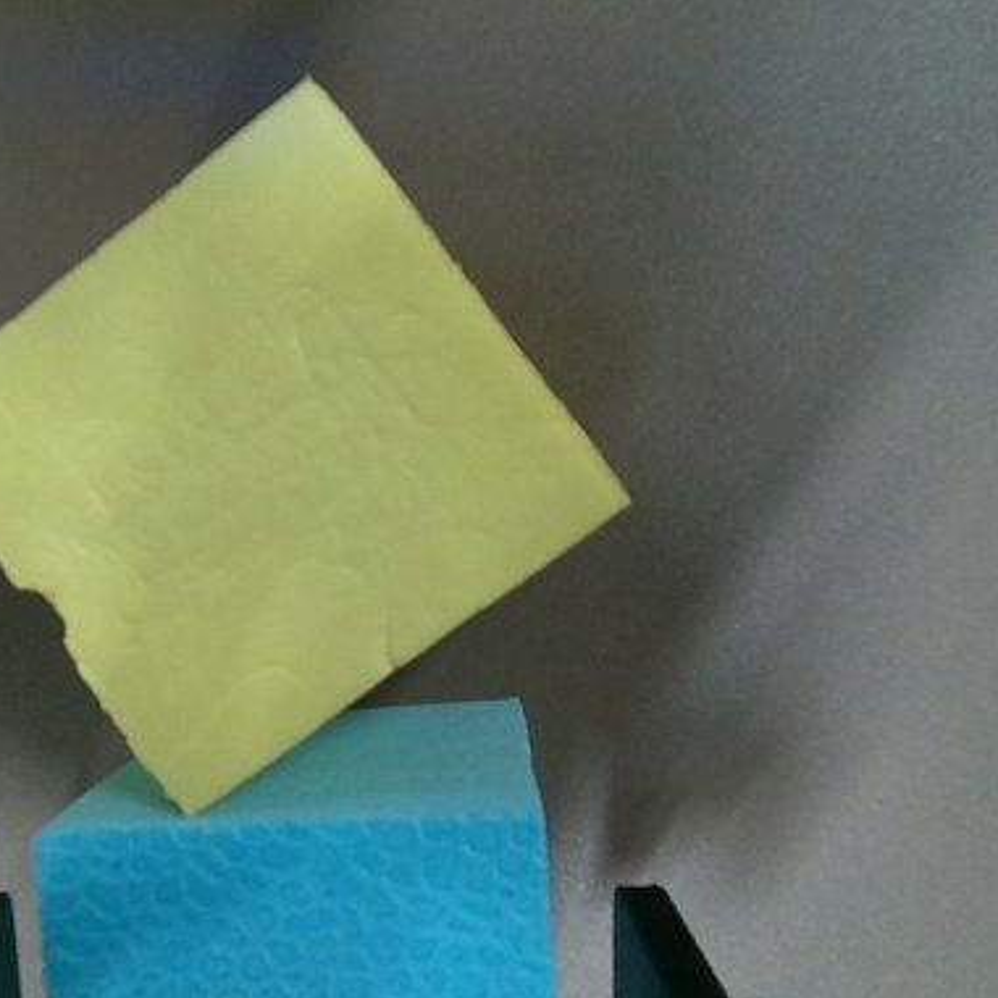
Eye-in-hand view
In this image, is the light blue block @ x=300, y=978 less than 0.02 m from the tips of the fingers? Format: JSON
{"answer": false}
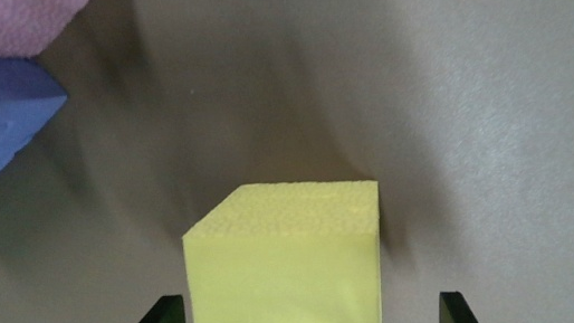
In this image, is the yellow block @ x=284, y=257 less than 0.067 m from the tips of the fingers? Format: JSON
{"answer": true}
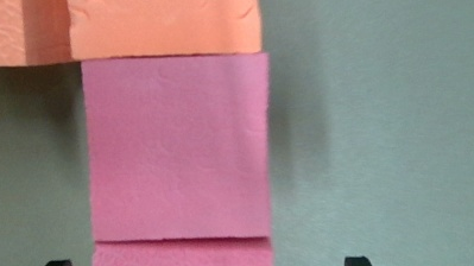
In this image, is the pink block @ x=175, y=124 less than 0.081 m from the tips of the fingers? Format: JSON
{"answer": true}
